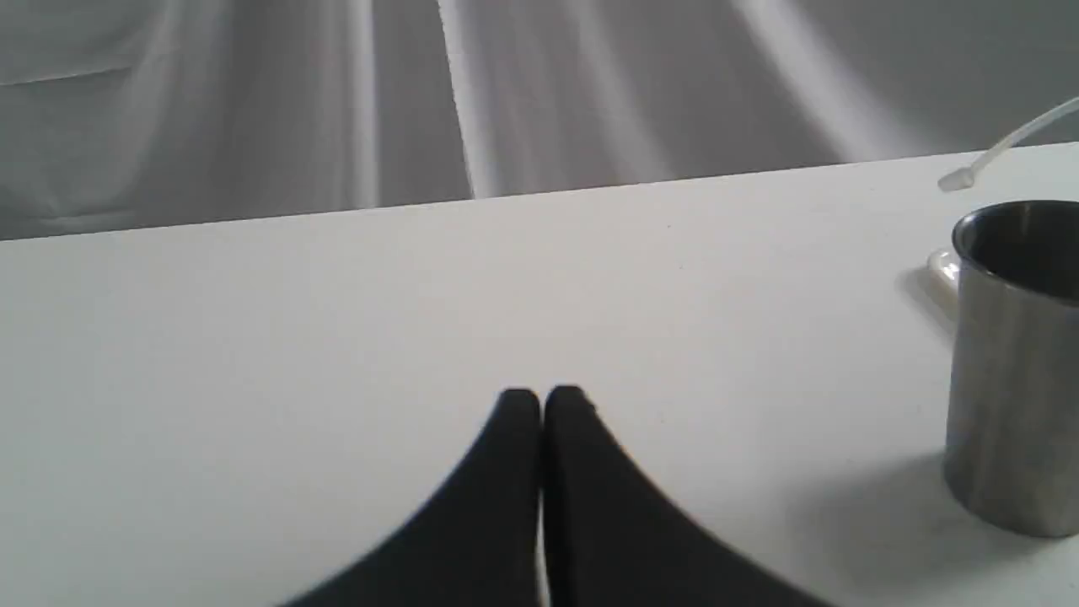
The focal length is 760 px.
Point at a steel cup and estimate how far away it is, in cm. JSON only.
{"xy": [1008, 370], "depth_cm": 29.1}
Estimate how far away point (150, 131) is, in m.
1.01
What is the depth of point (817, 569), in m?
0.32
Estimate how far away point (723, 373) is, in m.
0.43
